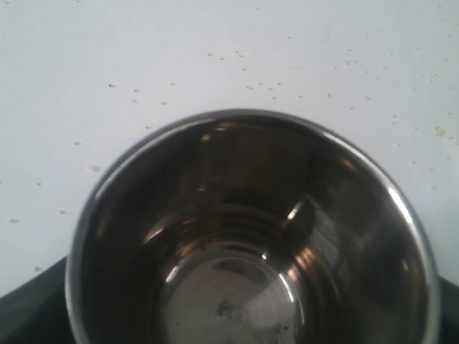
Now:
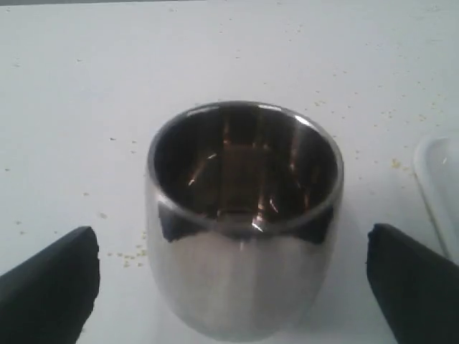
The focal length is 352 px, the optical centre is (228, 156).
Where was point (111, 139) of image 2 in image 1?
[109, 85]
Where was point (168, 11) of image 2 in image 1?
out of view
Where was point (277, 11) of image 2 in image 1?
out of view
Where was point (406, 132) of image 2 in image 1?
[449, 99]
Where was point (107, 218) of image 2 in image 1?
[100, 171]
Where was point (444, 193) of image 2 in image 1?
out of view
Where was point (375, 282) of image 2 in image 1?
on the gripper
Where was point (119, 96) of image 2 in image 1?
[120, 39]
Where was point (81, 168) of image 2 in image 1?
[71, 113]
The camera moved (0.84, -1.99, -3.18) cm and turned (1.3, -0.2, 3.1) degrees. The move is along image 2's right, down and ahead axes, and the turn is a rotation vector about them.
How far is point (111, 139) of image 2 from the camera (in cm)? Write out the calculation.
In image 1: (109, 85)
Lens distortion: small
With the camera's turn undone = (109, 85) rotated by (-1.3, 0.2, -3.1) degrees = (107, 100)
Disparity in y = 100 - 139 = -39 px
Pixels from centre = 100 - 156 = -56 px
Depth = (focal length * move down - pixels from centre * move ahead) / disparity = (352 * (-1.99) - (-56) * (-3.18)) / (-39) = (-700.48 - 178.08) / (-39) = -878.56 / (-39) = 22.5 cm
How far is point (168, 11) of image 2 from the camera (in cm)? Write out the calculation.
In image 1: out of view, so can't triangulate
Depth by eye ≈ 31.5 cm
